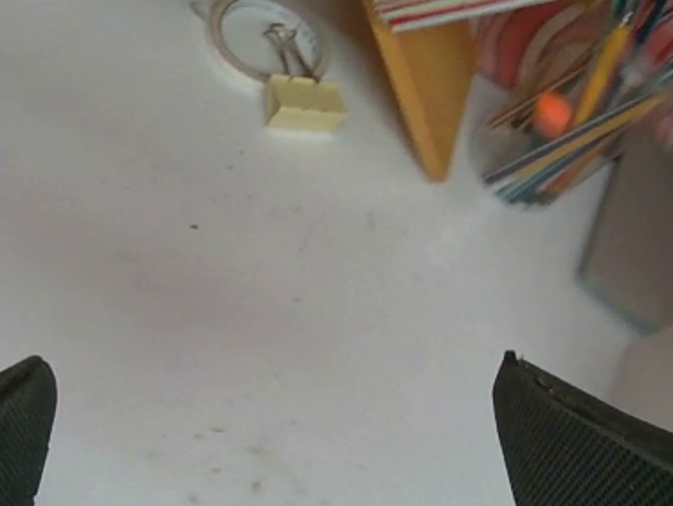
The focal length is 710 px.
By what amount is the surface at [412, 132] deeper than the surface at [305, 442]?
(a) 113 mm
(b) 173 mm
a
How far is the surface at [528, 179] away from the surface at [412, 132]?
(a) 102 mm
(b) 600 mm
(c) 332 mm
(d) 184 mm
a
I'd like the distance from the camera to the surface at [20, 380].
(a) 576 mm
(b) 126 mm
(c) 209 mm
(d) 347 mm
b
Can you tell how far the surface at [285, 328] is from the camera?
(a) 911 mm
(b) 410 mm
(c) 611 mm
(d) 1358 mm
b
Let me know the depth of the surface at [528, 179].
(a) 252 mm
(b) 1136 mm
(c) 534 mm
c
